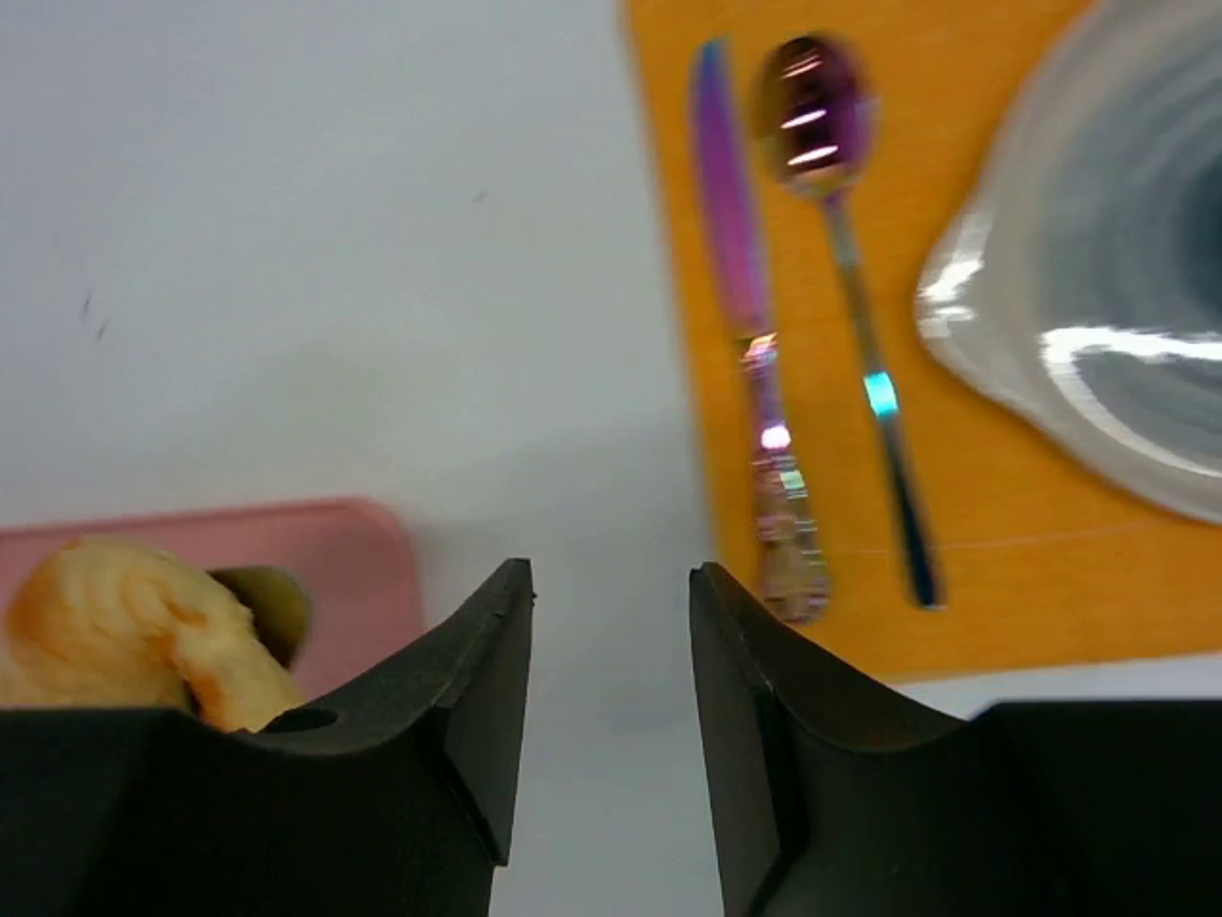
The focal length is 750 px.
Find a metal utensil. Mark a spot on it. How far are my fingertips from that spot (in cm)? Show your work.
Where the fingertips would meet: at (610, 577), depth ≈ 14.9 cm
Metal utensil: at (795, 572), depth ≈ 29.2 cm
Forward = object depth - fingertip depth = 29.2 - 14.9 = 14.3 cm
Right of the fingertips ≈ 6.9 cm
Down from the fingertips ≈ 1.9 cm
Straight-line distance = √(forward² + right² + down²) = √(14.3² + 6.9² + 1.9²) = 16.0 cm
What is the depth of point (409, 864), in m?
0.062
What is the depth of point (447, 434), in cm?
33.2
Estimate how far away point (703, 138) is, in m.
0.293
